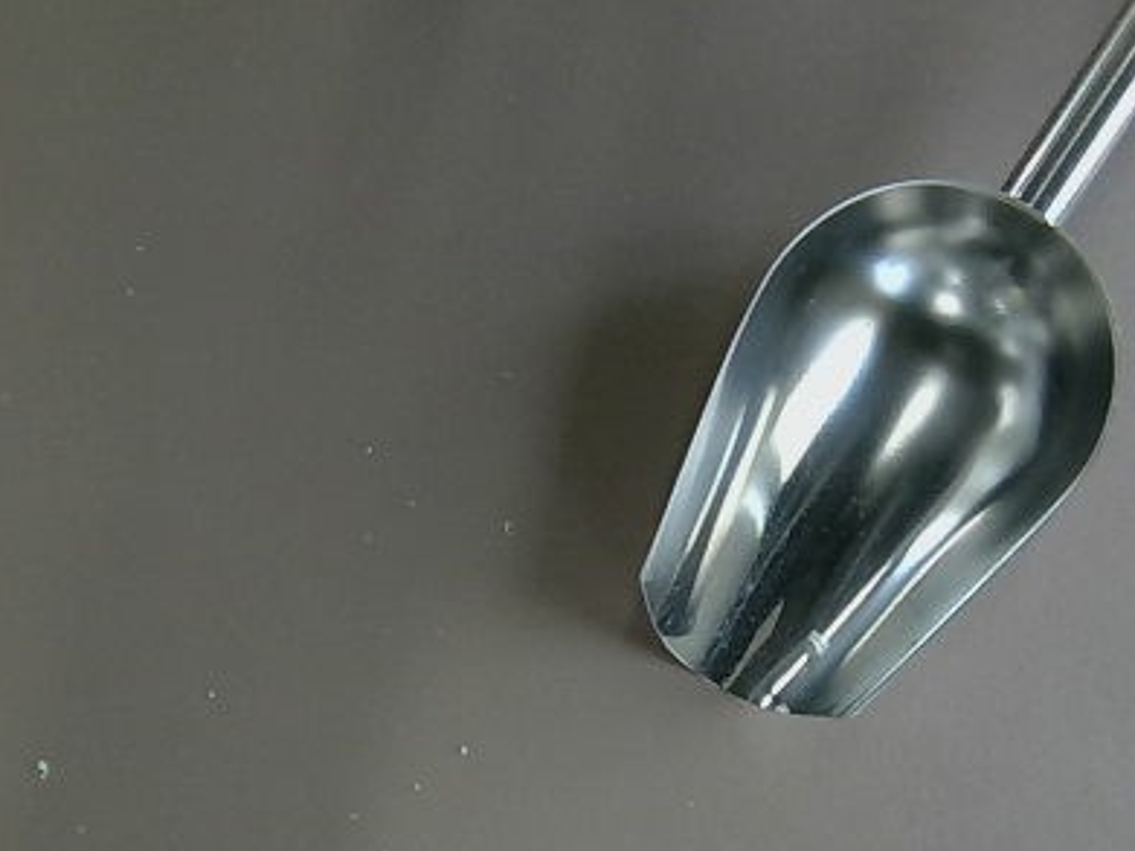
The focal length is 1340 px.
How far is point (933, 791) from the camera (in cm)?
38.1
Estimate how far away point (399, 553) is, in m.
0.371
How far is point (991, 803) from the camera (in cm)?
38.2
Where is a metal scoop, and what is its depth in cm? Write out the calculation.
Position in the image: (907, 410)
Endpoints: (818, 220), (1112, 351)
Size in the image = √((1112 - 818)² + (351 - 220)²) = 322 px
Actual size ≈ 8.2 cm
Distance from the camera = focal length × actual size / size in the image = 1340 × 8.2 / 322 = 34.1 cm
